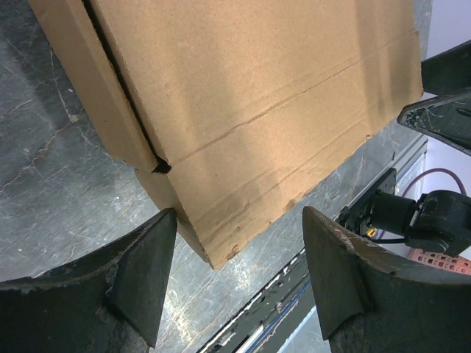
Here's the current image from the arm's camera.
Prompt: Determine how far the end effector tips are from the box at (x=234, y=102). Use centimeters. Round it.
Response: 6cm.

